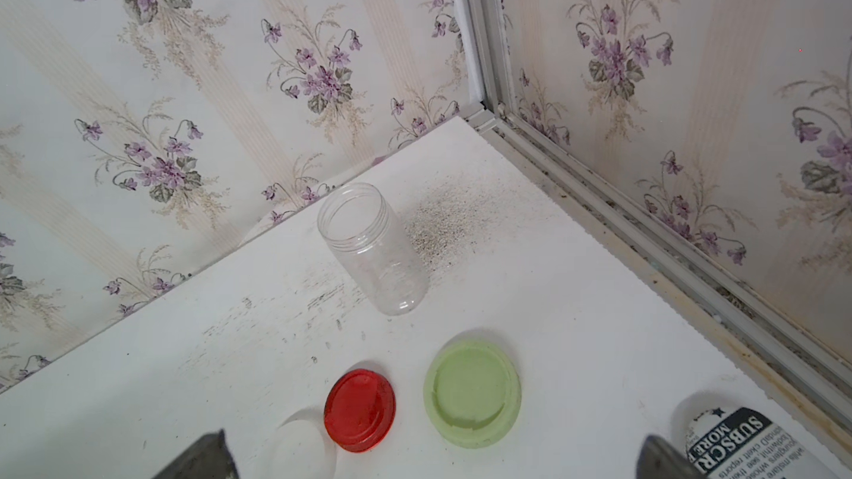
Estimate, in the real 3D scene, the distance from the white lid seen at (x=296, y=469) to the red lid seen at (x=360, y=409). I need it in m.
It's about 0.069 meters.
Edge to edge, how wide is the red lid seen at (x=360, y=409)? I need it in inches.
Something like 2.5 inches.
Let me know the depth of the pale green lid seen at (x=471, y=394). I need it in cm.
The depth is 33.2 centimeters.
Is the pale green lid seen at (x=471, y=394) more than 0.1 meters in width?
No.
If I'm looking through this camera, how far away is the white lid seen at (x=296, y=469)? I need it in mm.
It's 337 millimeters away.
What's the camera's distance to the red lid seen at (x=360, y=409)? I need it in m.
Depth: 0.345 meters.
